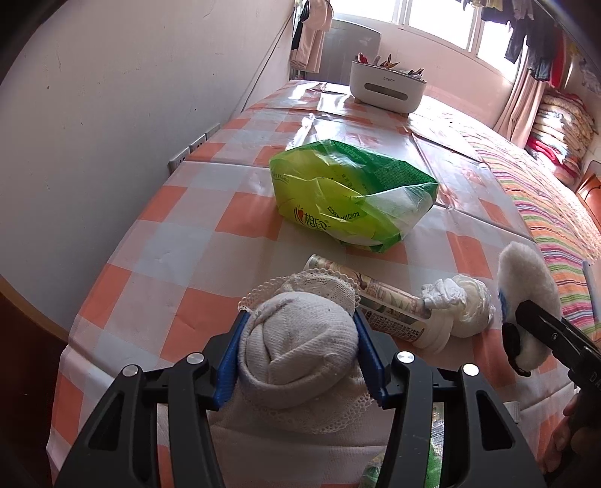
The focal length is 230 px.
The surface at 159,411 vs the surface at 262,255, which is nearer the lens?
surface at 159,411

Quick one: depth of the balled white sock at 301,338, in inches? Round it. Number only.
3

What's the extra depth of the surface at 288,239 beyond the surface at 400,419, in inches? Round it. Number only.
6

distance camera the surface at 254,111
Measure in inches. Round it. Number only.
15

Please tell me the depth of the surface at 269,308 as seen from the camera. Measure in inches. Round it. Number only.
4

